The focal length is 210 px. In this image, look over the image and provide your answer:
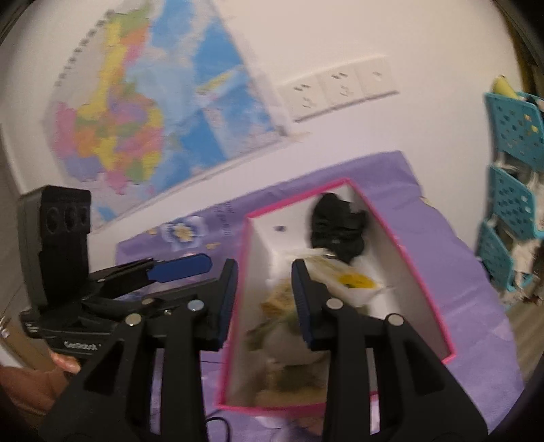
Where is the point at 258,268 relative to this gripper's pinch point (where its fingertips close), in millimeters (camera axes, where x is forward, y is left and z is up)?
(170, 9, -44)

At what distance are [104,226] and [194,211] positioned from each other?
0.503 meters

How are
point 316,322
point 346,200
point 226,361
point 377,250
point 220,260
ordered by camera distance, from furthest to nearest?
point 220,260 > point 346,200 > point 377,250 > point 226,361 > point 316,322

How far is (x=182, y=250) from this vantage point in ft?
1.807

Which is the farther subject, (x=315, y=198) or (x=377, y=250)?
(x=315, y=198)

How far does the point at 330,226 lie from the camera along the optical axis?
0.979 ft

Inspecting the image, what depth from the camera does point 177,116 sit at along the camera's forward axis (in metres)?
0.438

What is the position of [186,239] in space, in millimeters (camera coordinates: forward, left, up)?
(590, 230, -79)

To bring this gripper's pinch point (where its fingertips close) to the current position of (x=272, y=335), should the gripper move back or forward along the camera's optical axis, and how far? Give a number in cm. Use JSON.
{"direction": "forward", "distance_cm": 3.1}

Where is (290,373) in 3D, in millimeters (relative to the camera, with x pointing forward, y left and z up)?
(152, -25, -149)

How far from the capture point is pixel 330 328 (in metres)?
0.069

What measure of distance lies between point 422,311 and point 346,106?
403 millimetres

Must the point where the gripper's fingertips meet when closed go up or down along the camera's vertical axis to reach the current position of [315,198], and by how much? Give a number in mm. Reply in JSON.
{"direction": "up", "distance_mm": 60}

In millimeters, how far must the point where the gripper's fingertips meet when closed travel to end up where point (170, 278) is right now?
99

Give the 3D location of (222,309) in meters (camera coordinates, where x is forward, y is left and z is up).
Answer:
(0.080, 0.017, -0.040)

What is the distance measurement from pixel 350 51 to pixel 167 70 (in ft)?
1.357

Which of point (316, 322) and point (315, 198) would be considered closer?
point (316, 322)

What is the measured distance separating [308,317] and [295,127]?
419mm

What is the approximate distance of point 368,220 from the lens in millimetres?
247

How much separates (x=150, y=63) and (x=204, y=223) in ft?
1.507

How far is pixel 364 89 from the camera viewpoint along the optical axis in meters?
0.348

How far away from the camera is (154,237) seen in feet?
2.041

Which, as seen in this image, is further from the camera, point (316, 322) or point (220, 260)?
point (220, 260)

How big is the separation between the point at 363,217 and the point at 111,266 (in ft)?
3.807

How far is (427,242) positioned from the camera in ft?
0.789

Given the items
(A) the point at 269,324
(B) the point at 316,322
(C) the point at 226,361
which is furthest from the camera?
(A) the point at 269,324

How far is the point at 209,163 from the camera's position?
0.498 meters
